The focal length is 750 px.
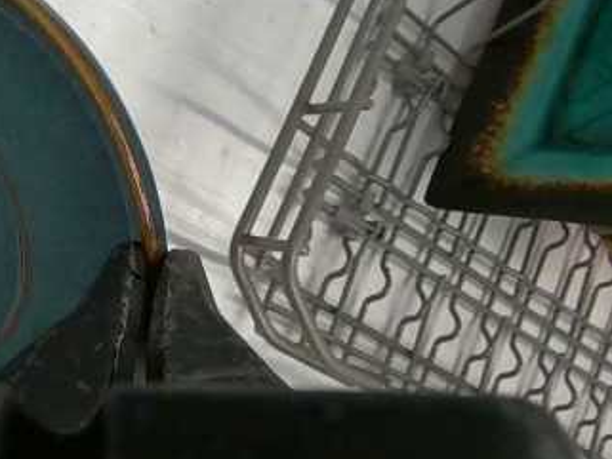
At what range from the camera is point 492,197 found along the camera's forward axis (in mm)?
378

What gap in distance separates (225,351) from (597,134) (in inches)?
12.32

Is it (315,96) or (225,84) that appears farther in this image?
(315,96)

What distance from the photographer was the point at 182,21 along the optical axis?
32.7 centimetres

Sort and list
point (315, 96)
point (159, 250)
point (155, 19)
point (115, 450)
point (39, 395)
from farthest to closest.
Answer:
point (315, 96), point (155, 19), point (159, 250), point (39, 395), point (115, 450)

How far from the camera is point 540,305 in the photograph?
48.2 centimetres

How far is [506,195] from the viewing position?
374 mm

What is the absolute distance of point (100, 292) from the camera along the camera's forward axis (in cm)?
11.2

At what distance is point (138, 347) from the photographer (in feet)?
0.321

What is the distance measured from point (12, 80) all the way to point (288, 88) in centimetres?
22.4

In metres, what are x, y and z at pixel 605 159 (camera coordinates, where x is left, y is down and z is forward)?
(-0.131, -0.032, 0.354)

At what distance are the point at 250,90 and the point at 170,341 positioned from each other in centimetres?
27.0

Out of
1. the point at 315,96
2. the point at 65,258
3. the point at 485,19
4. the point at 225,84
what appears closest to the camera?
the point at 65,258

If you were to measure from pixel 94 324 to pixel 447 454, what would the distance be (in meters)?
0.072

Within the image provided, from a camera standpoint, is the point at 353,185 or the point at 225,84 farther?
the point at 353,185

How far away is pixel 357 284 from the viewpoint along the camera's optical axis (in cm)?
39.3

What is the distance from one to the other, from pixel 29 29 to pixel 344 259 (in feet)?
0.861

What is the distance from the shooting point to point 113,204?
15.1 cm

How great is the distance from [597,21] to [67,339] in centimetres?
36.8

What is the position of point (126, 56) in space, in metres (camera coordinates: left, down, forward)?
(0.077, -0.075, 0.313)

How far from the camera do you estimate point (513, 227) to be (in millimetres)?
461

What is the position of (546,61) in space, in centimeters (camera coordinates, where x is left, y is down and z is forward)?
(-12.1, -8.6, 40.0)

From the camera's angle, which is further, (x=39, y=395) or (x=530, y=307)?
(x=530, y=307)
